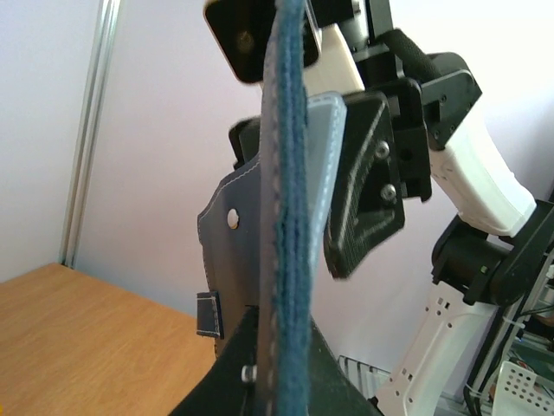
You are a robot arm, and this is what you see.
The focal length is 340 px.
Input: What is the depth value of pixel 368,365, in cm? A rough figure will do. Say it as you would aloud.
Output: seventy-nine centimetres
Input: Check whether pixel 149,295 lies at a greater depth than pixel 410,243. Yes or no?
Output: yes
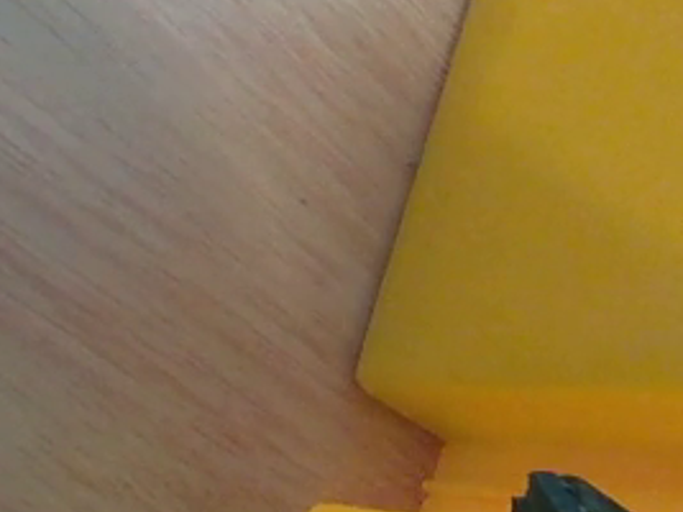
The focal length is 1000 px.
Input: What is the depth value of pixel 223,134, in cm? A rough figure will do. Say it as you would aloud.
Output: sixteen centimetres
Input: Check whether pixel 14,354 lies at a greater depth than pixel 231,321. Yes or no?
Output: no
